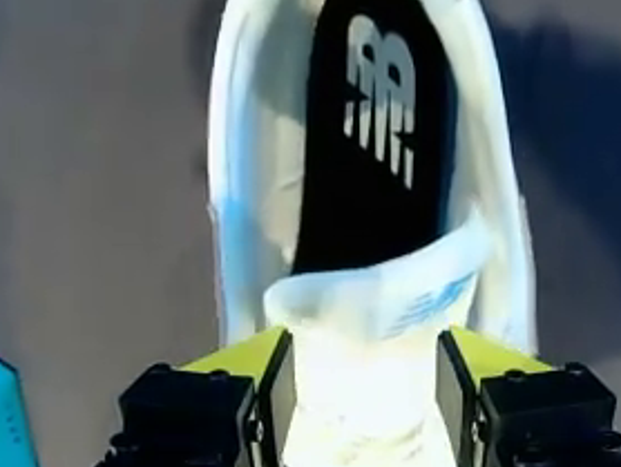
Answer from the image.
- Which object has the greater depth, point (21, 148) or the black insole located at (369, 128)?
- point (21, 148)
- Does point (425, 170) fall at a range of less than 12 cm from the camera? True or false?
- false
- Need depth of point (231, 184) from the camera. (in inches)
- 5.5 in
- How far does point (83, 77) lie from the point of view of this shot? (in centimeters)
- 22.2 cm
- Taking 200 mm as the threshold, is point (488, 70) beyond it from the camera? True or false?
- false
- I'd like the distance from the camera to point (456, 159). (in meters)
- 0.146 m
